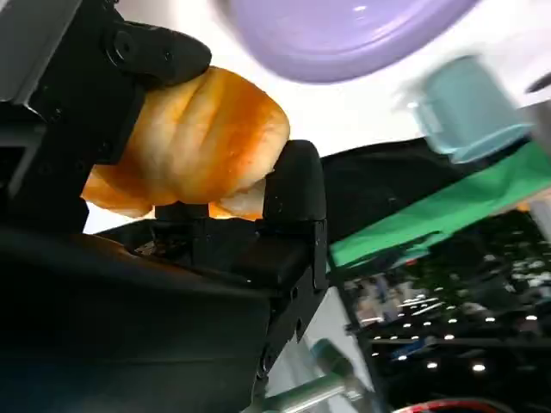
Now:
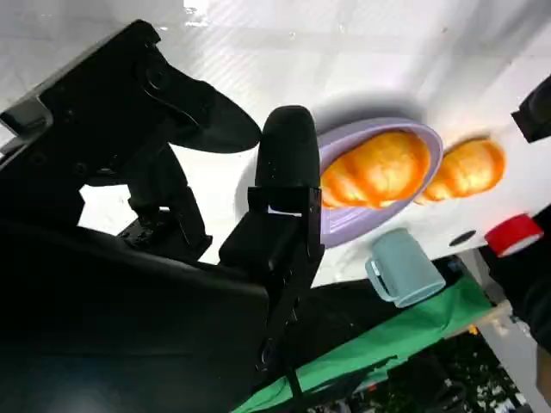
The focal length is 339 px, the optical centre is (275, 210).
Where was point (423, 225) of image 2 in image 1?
[505, 50]
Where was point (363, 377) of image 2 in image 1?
[402, 253]
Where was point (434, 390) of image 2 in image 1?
[473, 264]
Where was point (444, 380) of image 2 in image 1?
[484, 256]
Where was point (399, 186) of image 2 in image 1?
out of view
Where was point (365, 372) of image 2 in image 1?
[404, 248]
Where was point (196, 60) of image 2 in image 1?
out of view
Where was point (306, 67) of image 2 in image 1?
out of view
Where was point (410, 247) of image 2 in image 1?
[482, 80]
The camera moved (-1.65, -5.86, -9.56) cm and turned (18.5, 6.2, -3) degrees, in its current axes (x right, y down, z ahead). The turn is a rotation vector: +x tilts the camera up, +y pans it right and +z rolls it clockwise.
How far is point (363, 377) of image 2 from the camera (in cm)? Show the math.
Same point in image 1: (402, 253)
Lens distortion: small
Corrected for the turn = (402, 253) rotated by (-18.5, -6.2, 3) degrees = (366, 376)
Parallax in x = 366 - 363 = 3 px, too small to triangulate
Depth by eye ~ 124.0 cm
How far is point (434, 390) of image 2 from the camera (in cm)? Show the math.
Same point in image 1: (473, 264)
Lens distortion: small
Corrected for the turn = (473, 264) rotated by (-18.5, -6.2, 3) degrees = (439, 390)
Parallax in x = 439 - 434 = 5 px, too small to triangulate
Depth by eye ~ 195.5 cm
